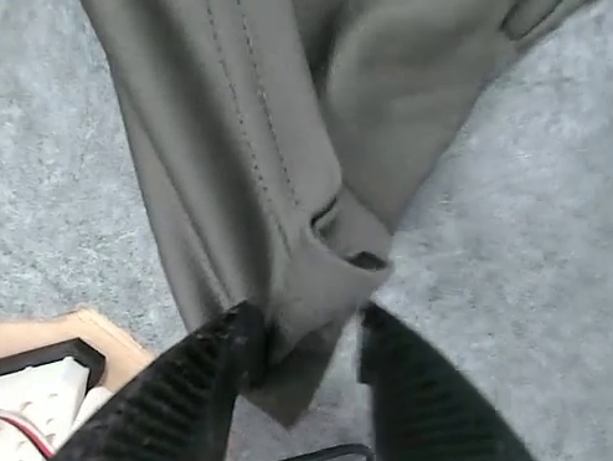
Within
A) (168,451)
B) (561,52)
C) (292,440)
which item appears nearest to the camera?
(168,451)

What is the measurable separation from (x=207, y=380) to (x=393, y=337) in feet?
0.132

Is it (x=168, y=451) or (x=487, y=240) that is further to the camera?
(x=487, y=240)

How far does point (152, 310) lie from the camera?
0.689ft

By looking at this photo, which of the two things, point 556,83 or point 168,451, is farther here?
point 556,83

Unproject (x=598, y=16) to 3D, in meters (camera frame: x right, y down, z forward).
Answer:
(0.092, -0.067, 0.178)

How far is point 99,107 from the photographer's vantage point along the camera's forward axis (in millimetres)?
184

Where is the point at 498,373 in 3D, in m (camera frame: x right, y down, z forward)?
(0.076, 0.056, 0.222)

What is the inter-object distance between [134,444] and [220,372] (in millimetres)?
25

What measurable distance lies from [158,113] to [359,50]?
0.213 ft

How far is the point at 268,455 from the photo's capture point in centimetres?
23.1

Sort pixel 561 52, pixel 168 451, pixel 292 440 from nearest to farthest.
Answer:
pixel 168 451 → pixel 561 52 → pixel 292 440

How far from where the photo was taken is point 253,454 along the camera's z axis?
23.0 centimetres

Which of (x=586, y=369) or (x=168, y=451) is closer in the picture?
(x=168, y=451)

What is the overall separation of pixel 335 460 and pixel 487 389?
0.225ft

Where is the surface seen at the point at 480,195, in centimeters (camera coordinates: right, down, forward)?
(6.1, -1.2, 19.7)

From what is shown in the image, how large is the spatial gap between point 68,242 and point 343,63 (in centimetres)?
11.3

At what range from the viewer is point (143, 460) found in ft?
0.288

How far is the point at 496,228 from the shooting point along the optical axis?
201 millimetres

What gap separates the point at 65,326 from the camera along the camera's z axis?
0.695ft

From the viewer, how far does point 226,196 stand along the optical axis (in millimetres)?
170

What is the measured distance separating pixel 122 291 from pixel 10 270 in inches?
1.56

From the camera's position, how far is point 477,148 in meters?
0.191
